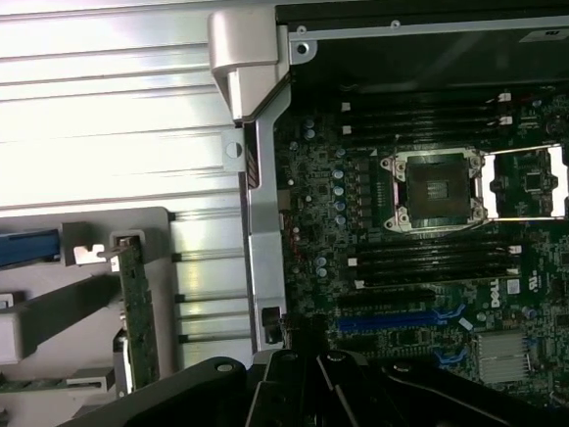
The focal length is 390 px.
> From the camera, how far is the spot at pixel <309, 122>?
13.6 inches
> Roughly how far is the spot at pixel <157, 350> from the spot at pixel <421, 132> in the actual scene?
12.4 inches
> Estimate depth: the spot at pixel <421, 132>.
13.8 inches
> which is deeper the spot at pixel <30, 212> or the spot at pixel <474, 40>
the spot at pixel <30, 212>
